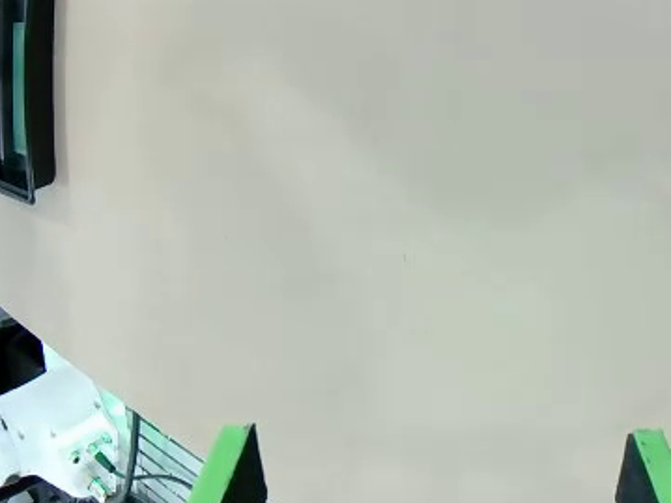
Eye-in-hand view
### Could you estimate how far pixel (299, 296) is from the camera?
Estimated at 37 cm.

### Is pixel (150, 378) nearer than 30 cm to the camera or not? Yes or no?
No.

### How far off is pixel (415, 438) from pixel (210, 395)?
About 17 cm.

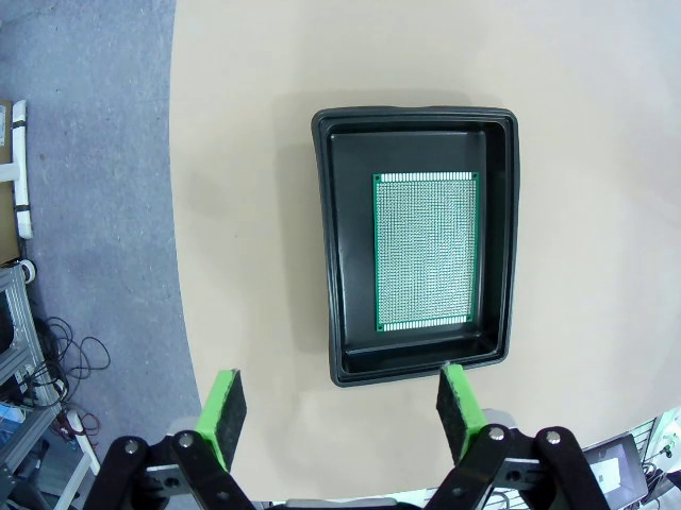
### Could you estimate how far pixel (581, 329) is from the camera?
Estimated at 32 cm.

### Is pixel (143, 313) nearer than 200 cm to the camera or not? Yes or no?
Yes.

### How far off is pixel (143, 313) from pixel (82, 242)?
About 32 cm.

